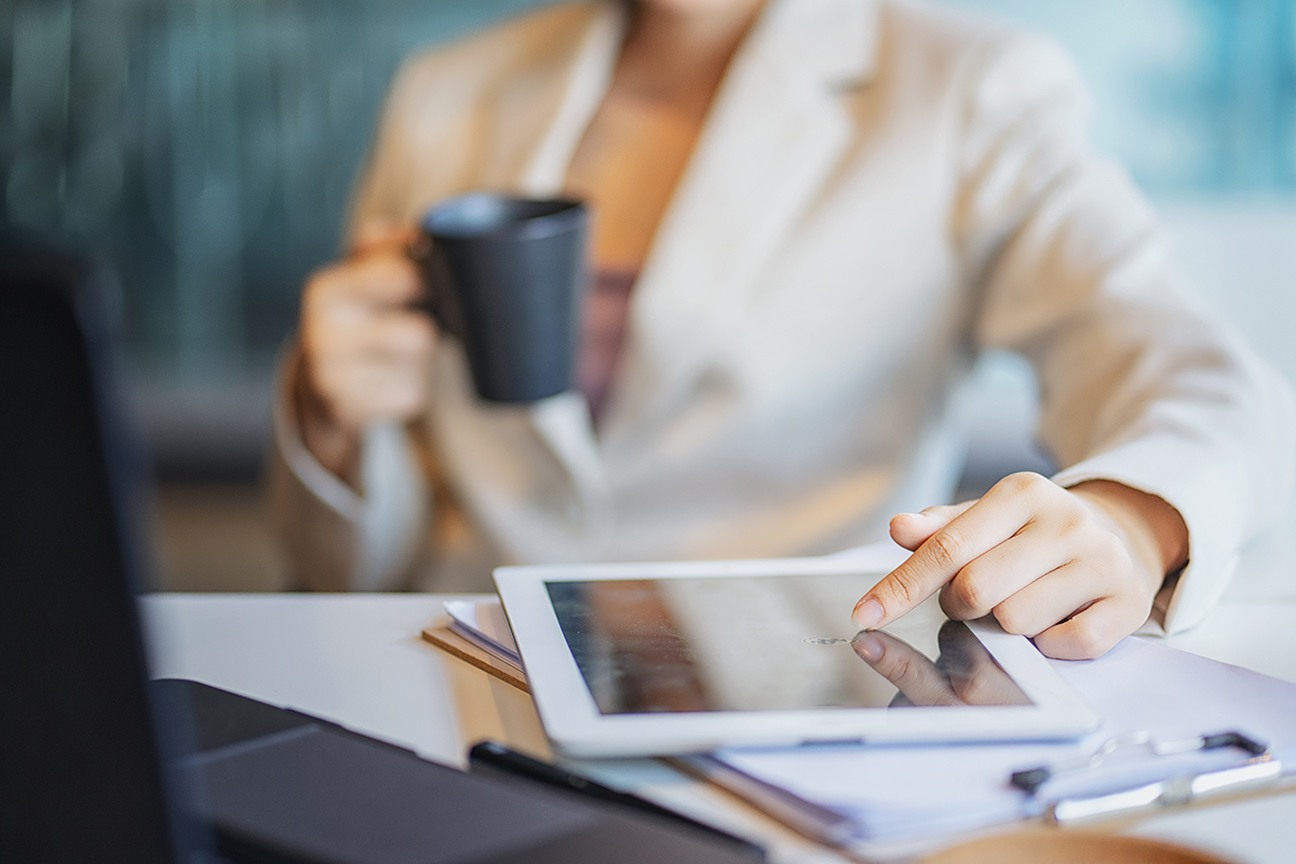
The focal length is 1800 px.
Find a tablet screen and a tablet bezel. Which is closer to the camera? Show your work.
Tablet screen: at (766, 648), depth ~ 76.5 cm
Tablet bezel: at (775, 725), depth ~ 68.7 cm
Depths: 68.7 < 76.5
Answer: tablet bezel
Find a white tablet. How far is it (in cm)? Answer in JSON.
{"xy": [765, 662], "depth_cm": 75.0}
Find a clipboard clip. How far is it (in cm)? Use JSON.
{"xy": [1161, 787], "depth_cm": 67.3}
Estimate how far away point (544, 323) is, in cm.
105.0
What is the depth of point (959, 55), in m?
1.266
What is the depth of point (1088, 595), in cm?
80.4
